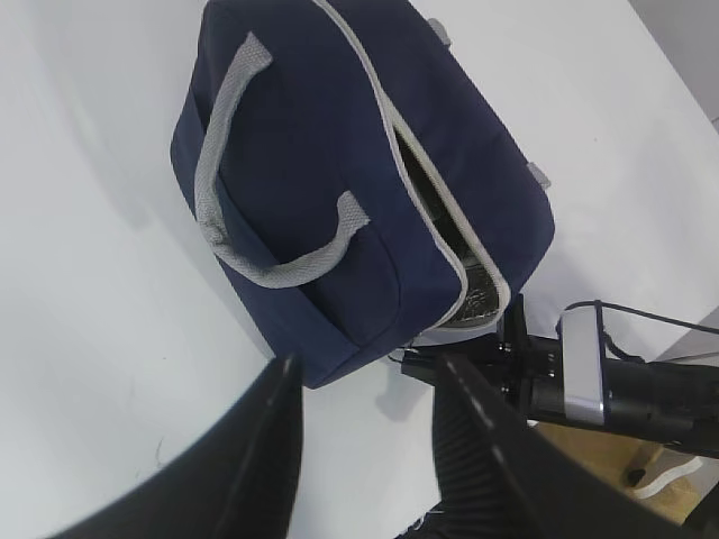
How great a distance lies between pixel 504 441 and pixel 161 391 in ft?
1.286

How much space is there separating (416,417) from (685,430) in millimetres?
214

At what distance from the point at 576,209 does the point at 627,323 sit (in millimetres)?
141

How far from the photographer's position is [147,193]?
1.541 ft

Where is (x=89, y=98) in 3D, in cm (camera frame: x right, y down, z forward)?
(-23.1, -13.1, 47.7)

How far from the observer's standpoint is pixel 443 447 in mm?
109

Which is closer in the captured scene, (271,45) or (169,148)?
(271,45)

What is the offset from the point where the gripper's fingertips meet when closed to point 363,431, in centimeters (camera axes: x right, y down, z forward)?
(0.1, 11.8, 35.1)

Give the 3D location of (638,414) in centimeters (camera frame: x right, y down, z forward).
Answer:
(17.5, 10.3, 35.0)

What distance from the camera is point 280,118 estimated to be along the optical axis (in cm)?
32.7

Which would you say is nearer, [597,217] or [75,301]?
[75,301]

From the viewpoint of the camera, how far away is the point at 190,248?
1.535 feet

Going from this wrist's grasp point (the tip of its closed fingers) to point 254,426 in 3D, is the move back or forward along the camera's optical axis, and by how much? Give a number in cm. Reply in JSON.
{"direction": "back", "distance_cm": 3.3}

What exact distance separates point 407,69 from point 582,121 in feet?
1.381

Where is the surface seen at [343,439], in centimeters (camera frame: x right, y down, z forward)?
(-1.4, 15.7, 46.3)

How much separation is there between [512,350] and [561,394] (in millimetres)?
44

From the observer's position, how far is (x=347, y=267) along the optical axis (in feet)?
1.088

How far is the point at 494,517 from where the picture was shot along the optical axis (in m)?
0.075

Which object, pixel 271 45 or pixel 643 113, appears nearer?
pixel 271 45

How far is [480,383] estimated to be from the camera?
0.102 metres

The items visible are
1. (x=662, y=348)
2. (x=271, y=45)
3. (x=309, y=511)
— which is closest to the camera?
(x=271, y=45)

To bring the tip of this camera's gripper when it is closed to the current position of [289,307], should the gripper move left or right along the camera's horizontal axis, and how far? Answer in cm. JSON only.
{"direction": "left", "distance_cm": 5.1}

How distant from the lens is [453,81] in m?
0.381

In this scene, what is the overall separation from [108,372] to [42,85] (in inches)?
9.69

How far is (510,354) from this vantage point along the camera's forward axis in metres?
0.390

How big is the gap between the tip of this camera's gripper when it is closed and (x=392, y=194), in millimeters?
214

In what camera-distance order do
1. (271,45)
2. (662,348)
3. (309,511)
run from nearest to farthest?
(271,45) < (309,511) < (662,348)
